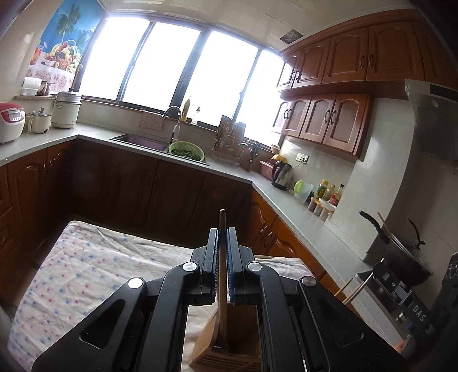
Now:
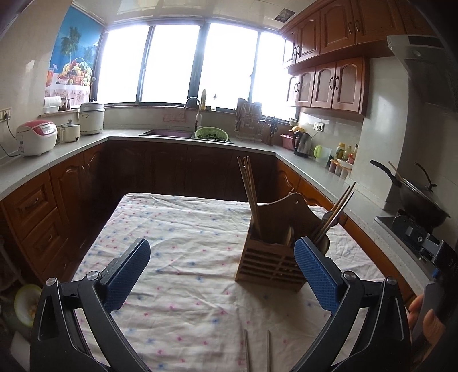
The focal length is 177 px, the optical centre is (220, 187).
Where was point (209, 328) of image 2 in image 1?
out of view
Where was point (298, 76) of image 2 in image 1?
[291, 103]
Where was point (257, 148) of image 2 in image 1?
[233, 173]
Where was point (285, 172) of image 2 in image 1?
[260, 205]
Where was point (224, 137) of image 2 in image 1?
[199, 156]
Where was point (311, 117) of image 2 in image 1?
[295, 146]
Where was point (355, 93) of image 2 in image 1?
[352, 131]
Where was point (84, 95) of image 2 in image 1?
[66, 82]
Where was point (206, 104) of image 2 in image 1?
[187, 115]
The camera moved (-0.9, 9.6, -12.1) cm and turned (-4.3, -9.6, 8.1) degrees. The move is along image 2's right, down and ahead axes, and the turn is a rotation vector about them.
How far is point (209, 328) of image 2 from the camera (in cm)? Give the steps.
Match in image 1: out of view, so can't triangulate
Estimated depth ≈ 21.5 cm
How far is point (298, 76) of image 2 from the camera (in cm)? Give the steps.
Match in image 1: (291, 103)
Lens distortion: too large to triangulate
Estimated depth ≈ 142.9 cm
